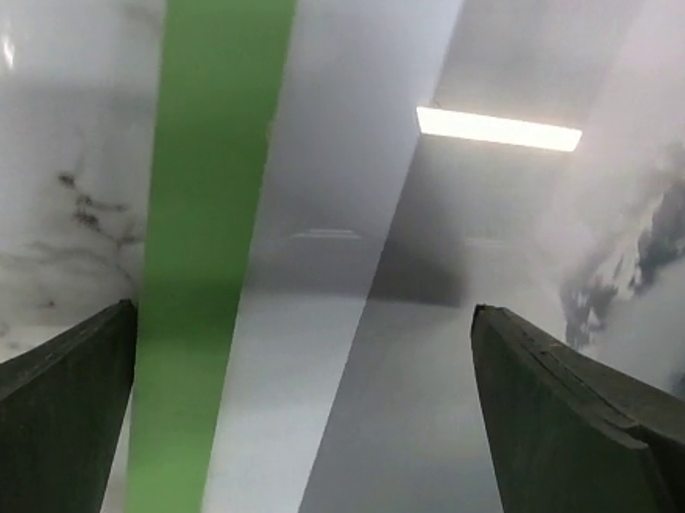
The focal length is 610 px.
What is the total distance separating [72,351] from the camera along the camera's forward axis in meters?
0.109

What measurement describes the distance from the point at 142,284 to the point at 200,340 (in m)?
0.023

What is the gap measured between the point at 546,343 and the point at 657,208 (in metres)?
0.074

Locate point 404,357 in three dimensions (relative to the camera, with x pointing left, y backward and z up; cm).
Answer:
(-1.8, -17.9, -2.9)

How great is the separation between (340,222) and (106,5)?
0.068 metres

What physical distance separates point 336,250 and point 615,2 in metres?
0.083

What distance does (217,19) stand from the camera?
115 mm

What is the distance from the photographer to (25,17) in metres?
0.110

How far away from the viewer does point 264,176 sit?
0.448 feet

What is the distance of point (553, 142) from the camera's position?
147 mm

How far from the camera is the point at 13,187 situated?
12.8cm

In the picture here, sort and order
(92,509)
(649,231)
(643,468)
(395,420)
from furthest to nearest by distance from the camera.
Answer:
1. (395,420)
2. (649,231)
3. (92,509)
4. (643,468)

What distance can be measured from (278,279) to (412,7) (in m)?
0.071

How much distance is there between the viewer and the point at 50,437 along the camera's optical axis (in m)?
0.099

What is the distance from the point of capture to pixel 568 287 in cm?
17.3

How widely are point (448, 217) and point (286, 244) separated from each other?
0.135ft

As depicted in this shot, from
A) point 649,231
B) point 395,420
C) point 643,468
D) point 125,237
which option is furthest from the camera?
point 395,420

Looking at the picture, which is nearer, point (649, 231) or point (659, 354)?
point (649, 231)

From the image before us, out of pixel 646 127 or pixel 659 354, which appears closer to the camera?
pixel 646 127

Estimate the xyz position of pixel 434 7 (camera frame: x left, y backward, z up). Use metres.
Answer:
(-0.019, -0.123, 0.051)

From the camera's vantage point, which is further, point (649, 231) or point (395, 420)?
point (395, 420)

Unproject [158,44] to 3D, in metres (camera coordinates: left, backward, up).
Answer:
(0.036, -0.117, 0.041)

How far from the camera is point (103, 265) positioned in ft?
0.468
